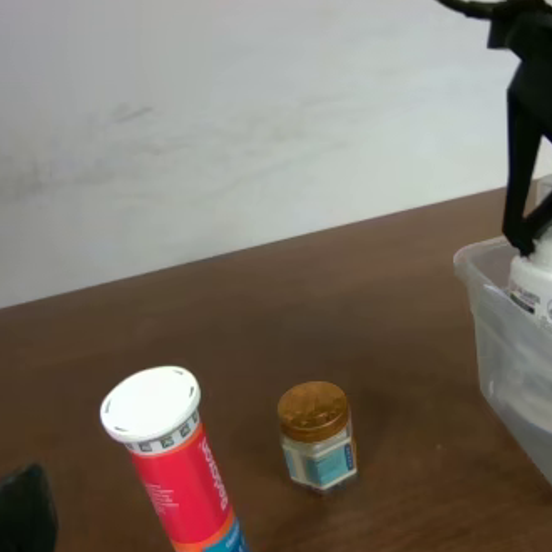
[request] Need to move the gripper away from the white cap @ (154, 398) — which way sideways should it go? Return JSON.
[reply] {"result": "right"}
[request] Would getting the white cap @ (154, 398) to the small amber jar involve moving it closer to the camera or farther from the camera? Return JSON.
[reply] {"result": "farther"}
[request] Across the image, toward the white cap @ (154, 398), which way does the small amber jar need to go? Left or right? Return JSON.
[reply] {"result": "left"}
